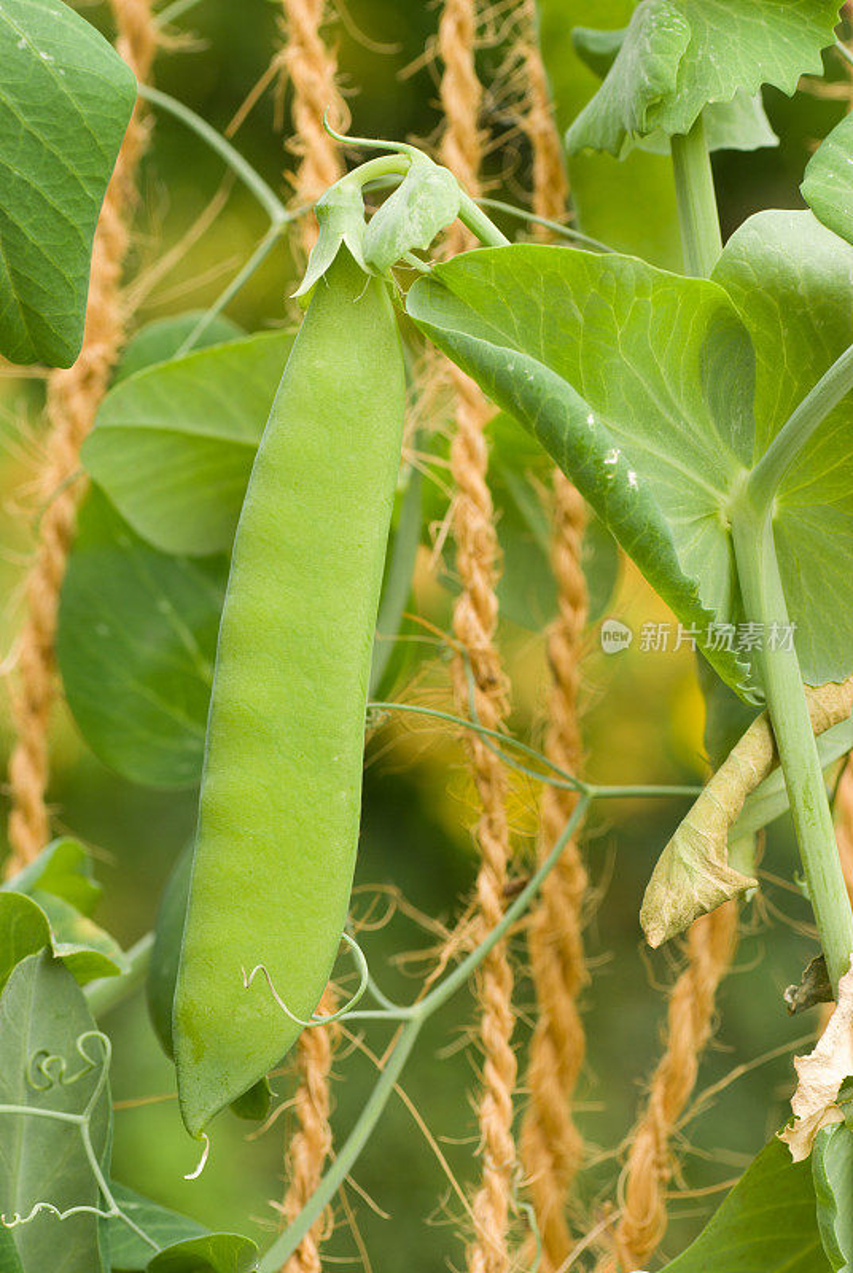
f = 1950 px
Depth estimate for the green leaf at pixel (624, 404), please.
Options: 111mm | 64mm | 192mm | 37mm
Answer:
192mm
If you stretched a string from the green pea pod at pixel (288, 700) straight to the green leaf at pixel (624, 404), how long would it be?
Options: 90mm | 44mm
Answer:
44mm
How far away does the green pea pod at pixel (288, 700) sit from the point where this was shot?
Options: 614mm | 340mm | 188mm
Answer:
188mm
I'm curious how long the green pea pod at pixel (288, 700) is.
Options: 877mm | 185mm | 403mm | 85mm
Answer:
85mm
